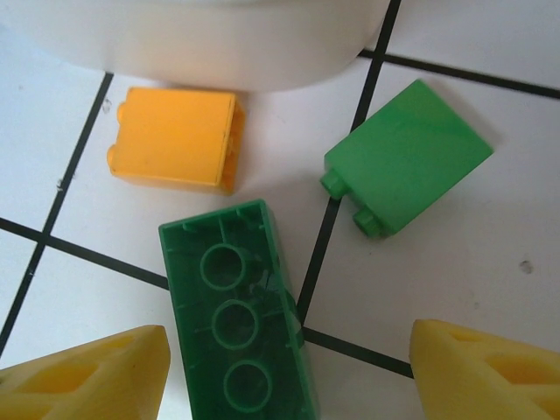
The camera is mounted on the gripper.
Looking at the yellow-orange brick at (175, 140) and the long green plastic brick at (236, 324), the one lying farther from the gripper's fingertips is the yellow-orange brick.
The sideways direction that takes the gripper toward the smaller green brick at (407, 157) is right.
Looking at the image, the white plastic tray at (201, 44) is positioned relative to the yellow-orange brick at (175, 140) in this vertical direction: up.
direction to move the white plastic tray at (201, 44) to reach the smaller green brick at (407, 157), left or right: right
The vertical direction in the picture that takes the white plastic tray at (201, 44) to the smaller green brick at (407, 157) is down.
